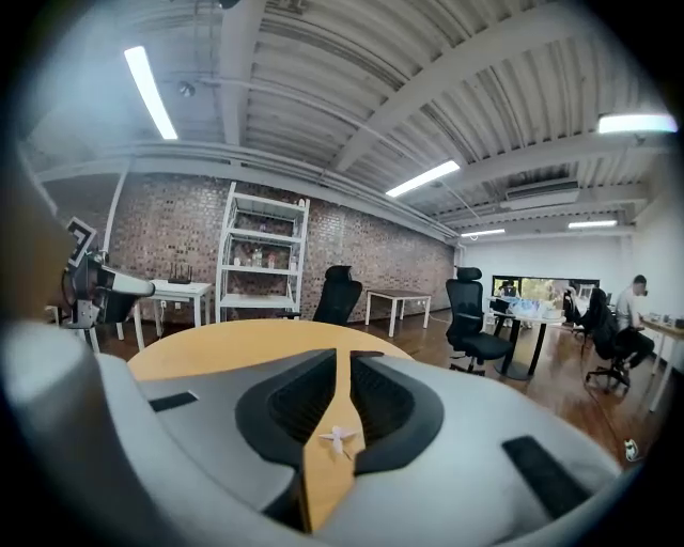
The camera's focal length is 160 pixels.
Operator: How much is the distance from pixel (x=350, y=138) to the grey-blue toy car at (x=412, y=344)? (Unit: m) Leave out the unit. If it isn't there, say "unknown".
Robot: unknown
Operator: Where in the image do you see any table, and how far from the camera (in m)? If it isn't there, say "unknown".
Robot: (x=235, y=343), 0.51 meters
